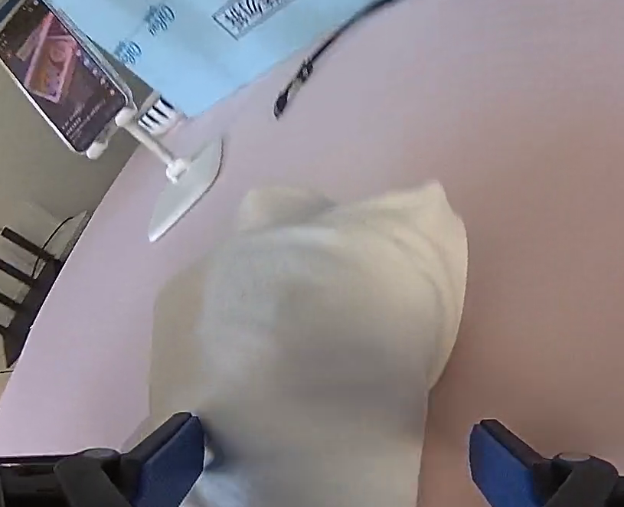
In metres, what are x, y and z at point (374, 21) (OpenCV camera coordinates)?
(0.051, -0.197, 0.456)

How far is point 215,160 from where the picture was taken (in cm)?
52.2

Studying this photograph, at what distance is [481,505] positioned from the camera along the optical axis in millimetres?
151

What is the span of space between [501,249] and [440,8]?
0.799 ft

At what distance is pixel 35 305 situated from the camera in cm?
138.5

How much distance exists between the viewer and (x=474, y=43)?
0.316 metres

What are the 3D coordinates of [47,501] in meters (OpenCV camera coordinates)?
(-0.042, 0.038, 0.078)

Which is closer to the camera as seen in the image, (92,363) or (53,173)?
(92,363)

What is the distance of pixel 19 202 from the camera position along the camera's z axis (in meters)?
1.657

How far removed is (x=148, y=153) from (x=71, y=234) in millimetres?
912

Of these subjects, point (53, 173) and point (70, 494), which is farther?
point (53, 173)

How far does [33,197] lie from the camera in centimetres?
169.0

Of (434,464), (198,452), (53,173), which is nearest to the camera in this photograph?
(198,452)

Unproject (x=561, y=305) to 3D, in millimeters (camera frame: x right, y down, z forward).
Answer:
(81, 16, 173)

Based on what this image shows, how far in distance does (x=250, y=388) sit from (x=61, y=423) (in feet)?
1.289

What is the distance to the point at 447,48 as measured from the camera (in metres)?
0.336

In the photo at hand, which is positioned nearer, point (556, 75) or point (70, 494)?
point (70, 494)

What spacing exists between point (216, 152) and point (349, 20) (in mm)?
173

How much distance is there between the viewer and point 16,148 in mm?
1664

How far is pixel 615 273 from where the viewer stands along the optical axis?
0.165 m

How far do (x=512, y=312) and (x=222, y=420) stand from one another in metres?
0.107

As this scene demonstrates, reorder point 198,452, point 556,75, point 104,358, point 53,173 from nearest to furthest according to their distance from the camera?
point 198,452, point 556,75, point 104,358, point 53,173

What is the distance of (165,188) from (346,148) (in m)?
0.287
